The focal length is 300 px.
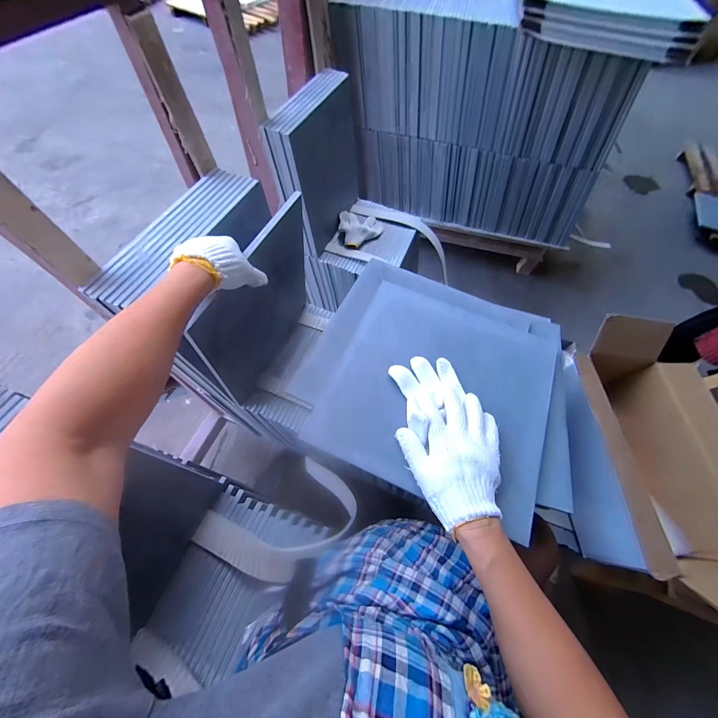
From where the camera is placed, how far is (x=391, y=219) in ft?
3.168

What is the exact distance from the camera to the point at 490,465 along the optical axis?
35.2 centimetres

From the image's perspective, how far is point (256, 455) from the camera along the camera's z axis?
106.9cm

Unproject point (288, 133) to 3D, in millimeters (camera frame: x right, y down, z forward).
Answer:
(-141, -448, 605)

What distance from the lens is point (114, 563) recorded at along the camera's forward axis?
6.92 inches

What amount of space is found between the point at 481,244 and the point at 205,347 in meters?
1.391

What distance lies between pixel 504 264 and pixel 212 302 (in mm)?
1540

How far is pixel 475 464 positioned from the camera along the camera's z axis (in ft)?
1.142

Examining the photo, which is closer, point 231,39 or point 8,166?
point 231,39

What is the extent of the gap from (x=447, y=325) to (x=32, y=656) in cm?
50.2

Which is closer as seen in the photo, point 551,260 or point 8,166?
point 551,260

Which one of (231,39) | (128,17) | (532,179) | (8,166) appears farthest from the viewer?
(8,166)

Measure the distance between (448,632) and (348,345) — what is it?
1.285 ft

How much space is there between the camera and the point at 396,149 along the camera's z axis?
1189mm

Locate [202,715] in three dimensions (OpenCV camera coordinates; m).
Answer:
(-0.076, 0.173, 0.147)

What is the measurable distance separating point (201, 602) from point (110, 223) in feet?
6.016

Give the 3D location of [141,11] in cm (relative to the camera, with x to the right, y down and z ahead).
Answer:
(-27.0, -43.1, 37.6)

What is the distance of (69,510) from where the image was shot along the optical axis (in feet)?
0.558

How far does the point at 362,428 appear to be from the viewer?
415 mm

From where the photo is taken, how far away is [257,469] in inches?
41.53

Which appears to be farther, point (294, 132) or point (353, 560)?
point (294, 132)

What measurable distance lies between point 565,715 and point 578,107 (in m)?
1.438

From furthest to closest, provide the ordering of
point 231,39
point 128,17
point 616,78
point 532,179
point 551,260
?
point 551,260 → point 532,179 → point 616,78 → point 231,39 → point 128,17
